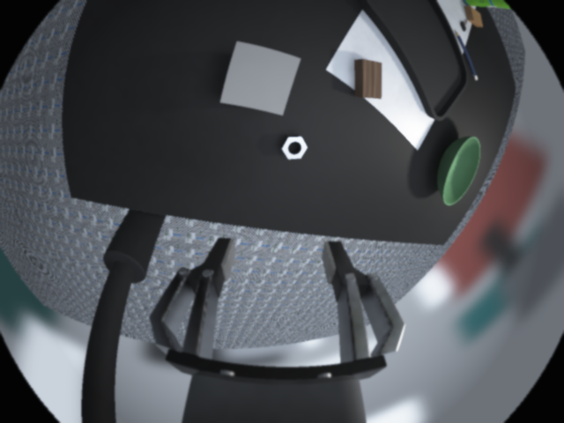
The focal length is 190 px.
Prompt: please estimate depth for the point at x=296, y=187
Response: 10 inches.

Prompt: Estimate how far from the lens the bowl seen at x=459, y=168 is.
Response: 12 inches.

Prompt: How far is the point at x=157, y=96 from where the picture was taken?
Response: 6 inches.

